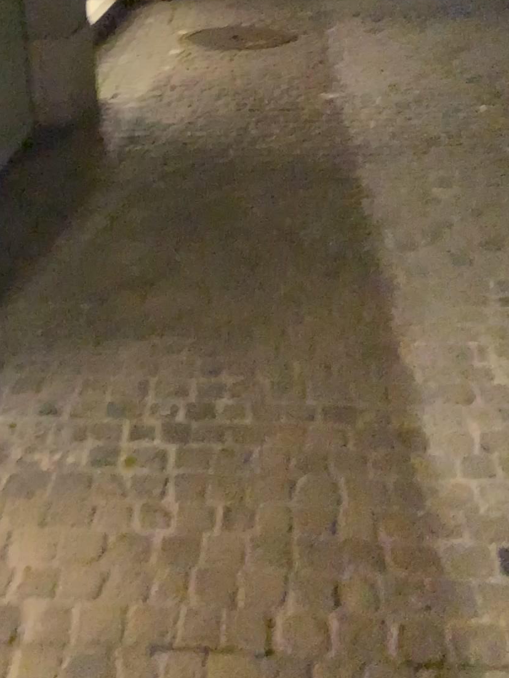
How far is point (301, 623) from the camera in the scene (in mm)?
1849

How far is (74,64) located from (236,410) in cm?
267

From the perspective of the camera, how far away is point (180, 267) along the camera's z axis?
3.21 m

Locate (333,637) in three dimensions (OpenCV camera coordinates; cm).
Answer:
(14, 54, 182)

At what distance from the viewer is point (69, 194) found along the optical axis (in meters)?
3.82

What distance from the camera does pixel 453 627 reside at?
1.85 metres

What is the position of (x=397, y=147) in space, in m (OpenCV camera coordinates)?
(0.64, -0.85, 4.35)

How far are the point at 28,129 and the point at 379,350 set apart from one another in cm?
236

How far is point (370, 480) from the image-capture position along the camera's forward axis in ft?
7.35

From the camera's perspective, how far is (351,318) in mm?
2924

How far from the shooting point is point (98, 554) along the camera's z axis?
6.54ft

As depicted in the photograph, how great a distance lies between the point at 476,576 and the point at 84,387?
110 centimetres

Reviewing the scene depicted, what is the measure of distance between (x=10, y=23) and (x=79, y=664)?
324cm

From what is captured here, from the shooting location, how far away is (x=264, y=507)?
2.14 m

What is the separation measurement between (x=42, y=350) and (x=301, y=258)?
39.2 inches

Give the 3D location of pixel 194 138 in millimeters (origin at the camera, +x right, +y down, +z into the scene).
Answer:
(-272, -918, 4428)

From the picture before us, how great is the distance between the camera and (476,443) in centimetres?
238
